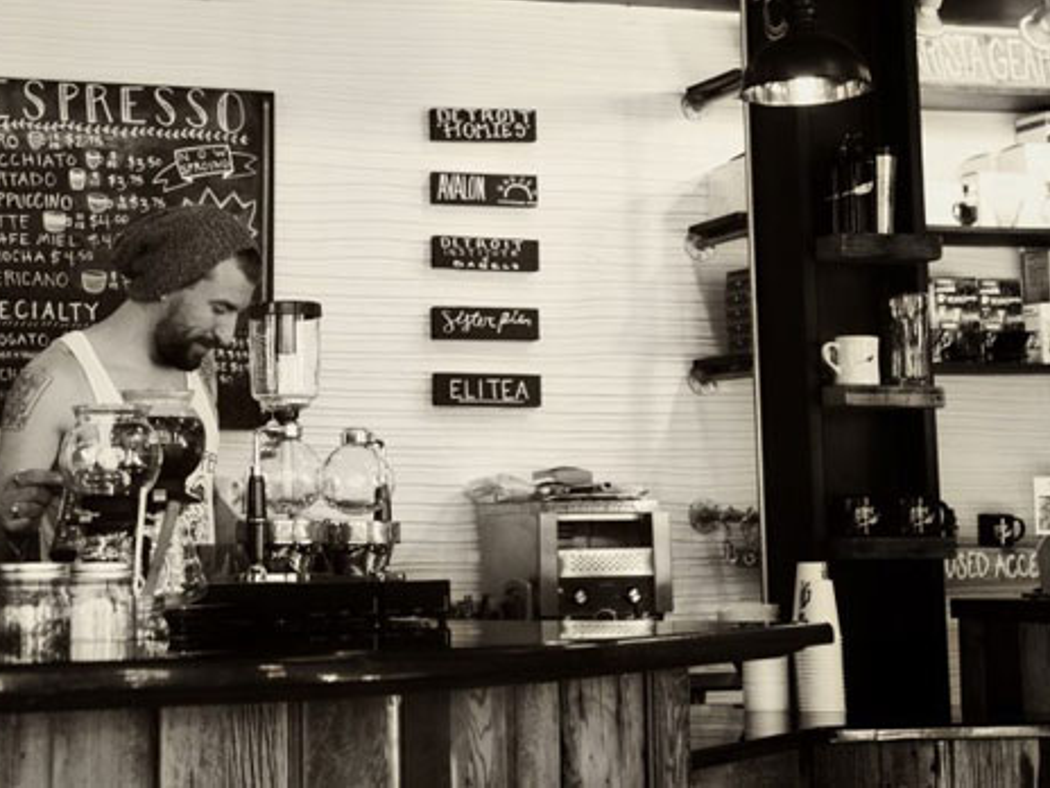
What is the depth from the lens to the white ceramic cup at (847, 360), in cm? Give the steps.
Opposite edges: (821, 360), (880, 360)
Physical size parallel to the image plane ≈ 16.1 cm
Size in pixels = 880 - 821 = 59 px
Focal length ≈ 1840 px
Depth = focal length × physical size / size in pixels = 1840 × 16.1 / 59 = 502.1 cm
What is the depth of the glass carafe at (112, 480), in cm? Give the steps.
Opposite edges: (120, 407), (97, 562)
Physical size parallel to the image plane ≈ 21.3 cm
Size in pixels = √((120 - 97)² + (562 - 407)²) = 157 px
Depth = focal length × physical size / size in pixels = 1840 × 21.3 / 157 = 249.6 cm
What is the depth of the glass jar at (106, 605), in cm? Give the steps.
Opposite edges: (102, 562), (102, 660)
Physical size parallel to the image plane ≈ 12.5 cm
Size in pixels = 660 - 562 = 98 px
Depth = focal length × physical size / size in pixels = 1840 × 12.5 / 98 = 234.7 cm
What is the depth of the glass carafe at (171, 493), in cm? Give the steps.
Opposite edges: (164, 393), (182, 588)
Physical size parallel to the image plane ≈ 28.4 cm
Size in pixels = √((182 - 164)² + (588 - 393)²) = 196 px
Depth = focal length × physical size / size in pixels = 1840 × 28.4 / 196 = 266.6 cm
